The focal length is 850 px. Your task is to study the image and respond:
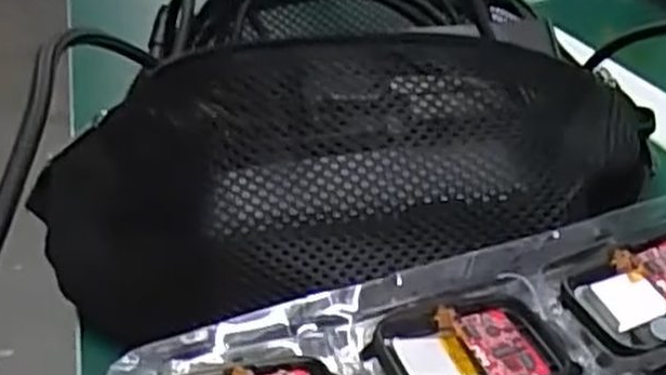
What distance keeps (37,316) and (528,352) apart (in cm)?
146.3

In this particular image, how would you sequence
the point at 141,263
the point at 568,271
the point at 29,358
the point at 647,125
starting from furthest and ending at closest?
1. the point at 29,358
2. the point at 647,125
3. the point at 141,263
4. the point at 568,271

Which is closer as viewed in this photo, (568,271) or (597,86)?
(568,271)

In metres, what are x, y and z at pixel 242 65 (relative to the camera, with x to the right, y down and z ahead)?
(-0.033, -0.045, 0.319)

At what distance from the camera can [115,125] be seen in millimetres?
390

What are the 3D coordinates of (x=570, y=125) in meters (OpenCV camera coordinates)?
(0.096, -0.025, 0.341)

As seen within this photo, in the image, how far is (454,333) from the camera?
217mm

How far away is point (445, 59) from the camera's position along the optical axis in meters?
0.32

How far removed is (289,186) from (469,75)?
80 mm

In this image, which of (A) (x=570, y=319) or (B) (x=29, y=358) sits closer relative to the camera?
(A) (x=570, y=319)

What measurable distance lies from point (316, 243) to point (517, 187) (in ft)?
0.26

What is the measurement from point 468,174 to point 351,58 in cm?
6.0

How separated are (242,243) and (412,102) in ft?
0.27

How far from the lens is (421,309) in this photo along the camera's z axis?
0.22 m

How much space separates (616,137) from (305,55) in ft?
0.47

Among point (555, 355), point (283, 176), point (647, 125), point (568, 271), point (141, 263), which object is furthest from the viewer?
point (647, 125)

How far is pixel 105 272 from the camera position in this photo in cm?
35.8

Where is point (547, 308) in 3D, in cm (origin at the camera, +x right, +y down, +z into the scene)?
(5.7, 3.2, 22.3)

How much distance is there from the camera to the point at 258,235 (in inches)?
12.39

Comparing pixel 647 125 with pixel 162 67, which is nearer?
pixel 162 67

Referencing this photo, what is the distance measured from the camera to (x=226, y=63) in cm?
32.1

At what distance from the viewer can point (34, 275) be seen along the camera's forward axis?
1.56m

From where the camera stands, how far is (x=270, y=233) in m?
0.32
